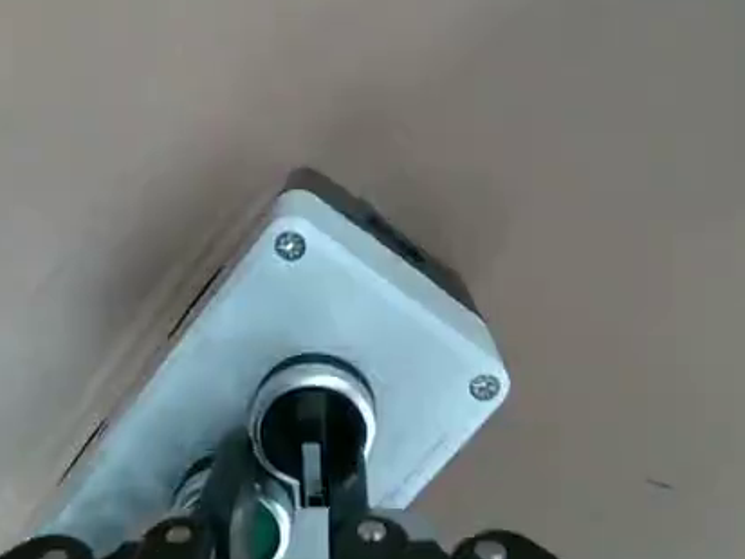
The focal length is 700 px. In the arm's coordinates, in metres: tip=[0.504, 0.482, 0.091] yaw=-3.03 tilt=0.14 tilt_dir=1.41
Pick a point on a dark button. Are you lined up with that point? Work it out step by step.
Dark button: pixel (312, 397)
Going straight down, the gripper lands at: (294, 467)
Offset right in the picture: about 0.005 m
Offset up in the picture: about 0.015 m
Picture right, in the arm's axes = (cos(yaw), sin(yaw)) = (cos(-3.03), sin(-3.03)) = (-0.994, -0.111)
Picture up, in the arm's axes = (-sin(yaw), cos(yaw)) = (0.111, -0.994)
Move = offset right * picture right + offset up * picture up = 0.005 * (-0.994, -0.111) + 0.015 * (0.111, -0.994) = (-0.003, -0.015) m
Goal = tip + move = (0.504, 0.482) + (-0.003, -0.015) = (0.501, 0.467) m
Length of the move = sqrt((-0.003)^2 + (-0.015)^2) = 0.015 m
Lined up (within 0.02 m)? 0.015 < 0.02, so yes
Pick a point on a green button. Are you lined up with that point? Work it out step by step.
Green button: pixel (266, 531)
Going straight down, the gripper lands at: (294, 467)
Offset right in the picture: about -0.007 m
Offset up in the picture: about -0.016 m
Picture right, in the arm's axes = (cos(yaw), sin(yaw)) = (cos(-3.03), sin(-3.03)) = (-0.994, -0.111)
Picture up, in the arm's axes = (-sin(yaw), cos(yaw)) = (0.111, -0.994)
Move = offset right * picture right + offset up * picture up = -0.007 * (-0.994, -0.111) + (-0.016) * (0.111, -0.994) = (0.005, 0.017) m
Goal = tip + move = (0.504, 0.482) + (0.005, 0.017) = (0.509, 0.499) m
Length of the move = sqrt(0.005^2 + 0.017^2) = 0.018 m
Lined up (within 0.02 m)? 0.018 < 0.02, so yes
